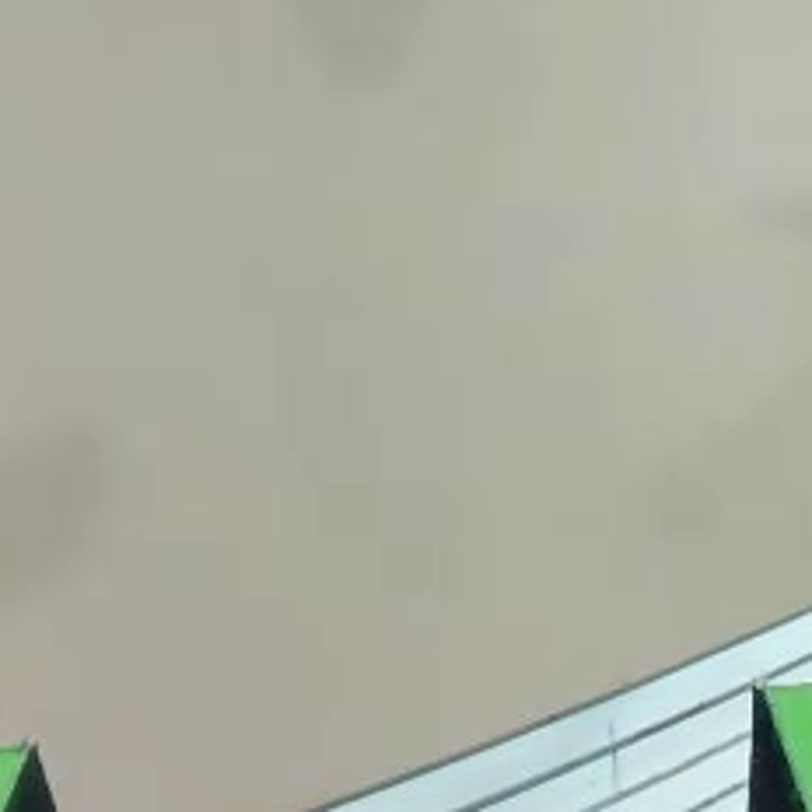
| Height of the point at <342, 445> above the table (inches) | 0.0 |
